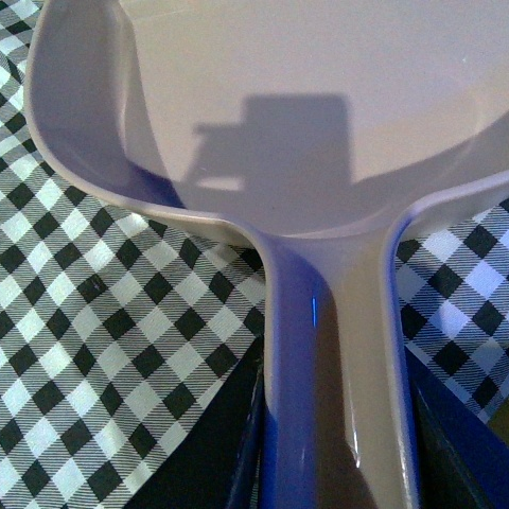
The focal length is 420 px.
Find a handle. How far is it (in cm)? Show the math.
Position in the image: (337, 435)
Endpoints: (265, 371), (404, 370)
Size in the image = √((404 − 265)² + (371 − 370)²) = 139 px
Physical size ≈ 2.6 cm
Distance from the camera = focal length × physical size ÷ size in the image = 420 × 2.6 ÷ 139 = 7.9 cm
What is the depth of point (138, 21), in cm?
20.6
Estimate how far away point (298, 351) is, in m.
0.09
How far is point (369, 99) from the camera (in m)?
0.17
